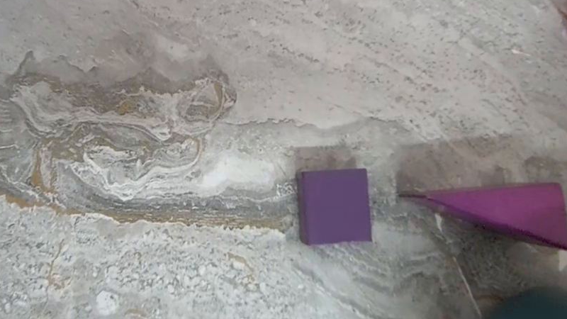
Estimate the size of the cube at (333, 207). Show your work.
Real span ≈ 3.1 cm
Edges: (298, 209), (369, 205)
Span in the image = √((369 - 298)² + (209 - 205)²) = 71 px
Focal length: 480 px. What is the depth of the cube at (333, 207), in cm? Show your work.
Depth = focal length · real span / span in the image = 480 · 3.1 / 71 = 21.0 cm
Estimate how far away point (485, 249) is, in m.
0.220
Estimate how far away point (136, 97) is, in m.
0.223
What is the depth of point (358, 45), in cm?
22.9
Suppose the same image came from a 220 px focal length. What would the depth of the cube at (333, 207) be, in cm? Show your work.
Depth = focal length · real span / span in the image = 220 · 3.1 / 71 = 9.6 cm
